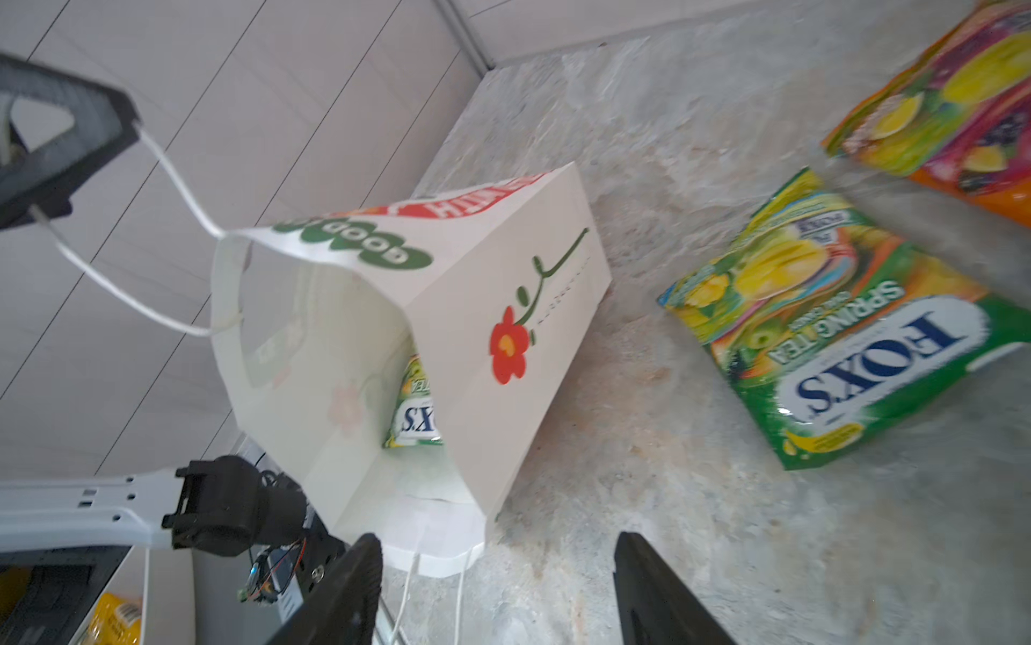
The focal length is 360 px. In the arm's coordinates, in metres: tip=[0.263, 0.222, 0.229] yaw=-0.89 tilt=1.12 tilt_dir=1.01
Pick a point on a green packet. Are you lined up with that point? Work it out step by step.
Green packet: at (839, 325)
Going straight down, the gripper lands at: (666, 573)
Gap right in the image: about 0.137 m
Gap up in the image: about 0.120 m
Image right, in the arm's axes = (cos(yaw), sin(yaw)) = (cos(-0.89), sin(-0.89)) = (0.629, -0.777)
Image up, in the arm's axes = (-sin(yaw), cos(yaw)) = (0.777, 0.629)
Move = gap right * image right + gap up * image up = 0.137 * (0.629, -0.777) + 0.120 * (0.777, 0.629) = (0.179, -0.031) m
New position = tip + move = (0.263, 0.222) + (0.179, -0.031) = (0.442, 0.191) m
Distance to move = sqrt(0.179^2 + (-0.031)^2) = 0.182 m
Lined up (within 0.02 m)? 0.182 >= 0.02, so no
